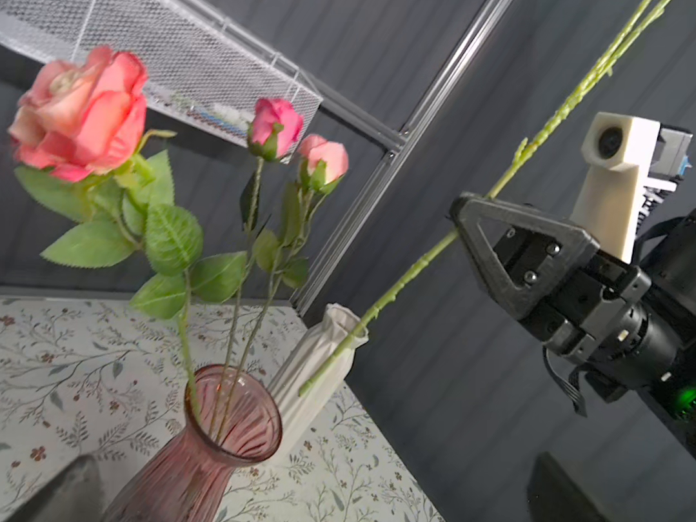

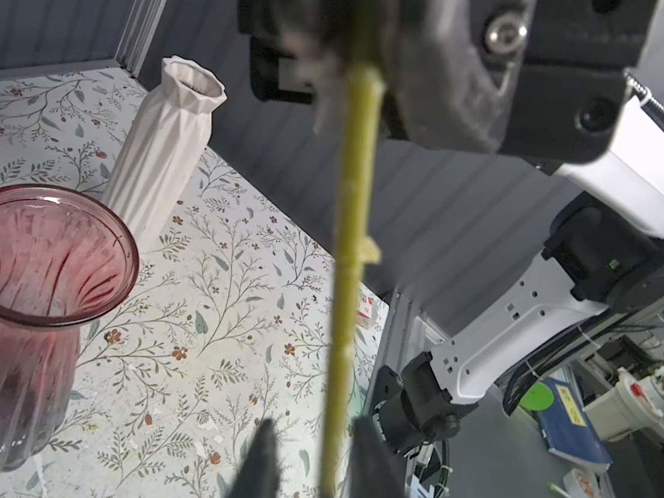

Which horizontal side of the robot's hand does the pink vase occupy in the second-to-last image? left
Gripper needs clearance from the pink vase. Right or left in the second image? right
